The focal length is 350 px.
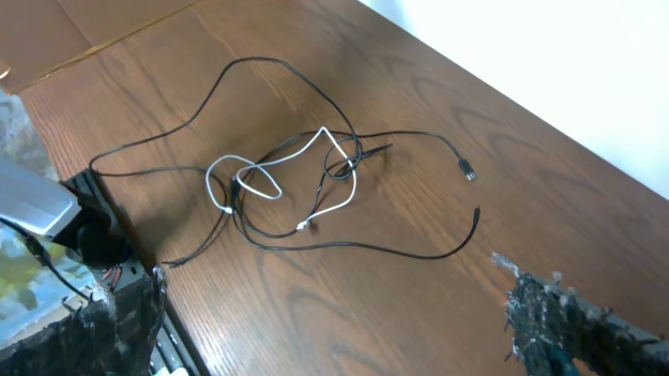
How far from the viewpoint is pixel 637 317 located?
19.82 inches

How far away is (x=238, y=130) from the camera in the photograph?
711 millimetres

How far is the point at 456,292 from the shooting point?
534 millimetres

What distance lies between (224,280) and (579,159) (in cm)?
66.3

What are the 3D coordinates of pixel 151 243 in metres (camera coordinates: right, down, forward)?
(-0.321, 0.097, 0.601)

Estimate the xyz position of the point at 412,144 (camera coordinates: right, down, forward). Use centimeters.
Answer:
(15.0, -8.5, 67.1)

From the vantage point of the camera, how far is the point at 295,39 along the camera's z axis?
0.840 meters

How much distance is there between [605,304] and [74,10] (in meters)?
1.180

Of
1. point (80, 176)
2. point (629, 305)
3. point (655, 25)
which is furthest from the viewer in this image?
point (80, 176)

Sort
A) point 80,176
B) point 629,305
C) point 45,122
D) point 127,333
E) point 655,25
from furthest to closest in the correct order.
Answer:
point 45,122 → point 80,176 → point 629,305 → point 655,25 → point 127,333

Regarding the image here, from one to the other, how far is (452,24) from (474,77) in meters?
0.121

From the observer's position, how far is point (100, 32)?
0.837 metres

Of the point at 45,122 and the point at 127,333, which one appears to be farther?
the point at 45,122

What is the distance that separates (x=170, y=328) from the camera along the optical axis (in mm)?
516

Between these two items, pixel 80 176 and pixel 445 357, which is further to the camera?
pixel 80 176

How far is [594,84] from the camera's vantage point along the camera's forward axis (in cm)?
56.8

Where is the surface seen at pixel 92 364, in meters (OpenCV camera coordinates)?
(-0.048, 0.035, 0.067)

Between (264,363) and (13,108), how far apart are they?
0.864 meters

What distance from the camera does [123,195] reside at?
65.2 cm

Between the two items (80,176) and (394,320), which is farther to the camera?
(80,176)

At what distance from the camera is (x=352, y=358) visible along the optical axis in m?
0.498

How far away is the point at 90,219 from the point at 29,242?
0.071 m

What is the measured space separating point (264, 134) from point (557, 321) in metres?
0.669
